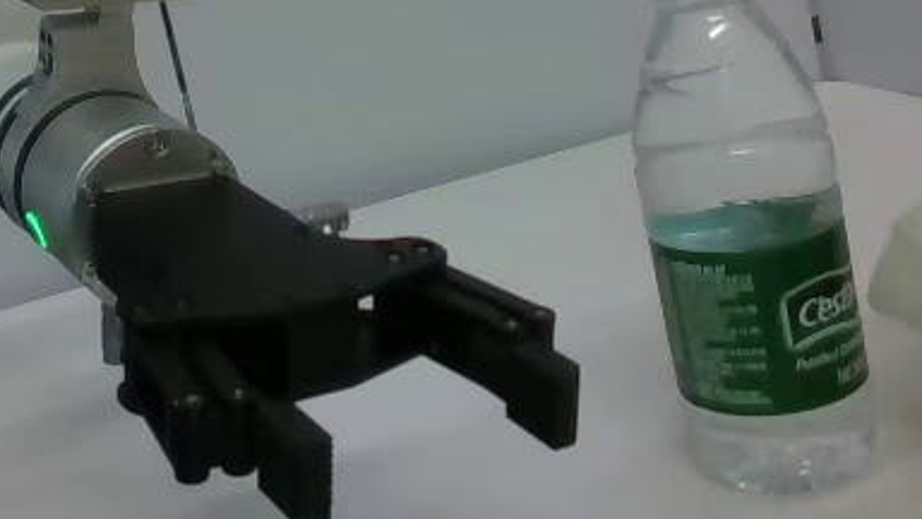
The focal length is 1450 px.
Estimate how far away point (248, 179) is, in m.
0.887
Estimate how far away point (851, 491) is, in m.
0.453
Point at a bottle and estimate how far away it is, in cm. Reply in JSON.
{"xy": [733, 142], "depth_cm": 43.8}
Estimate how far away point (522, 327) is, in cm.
36.1
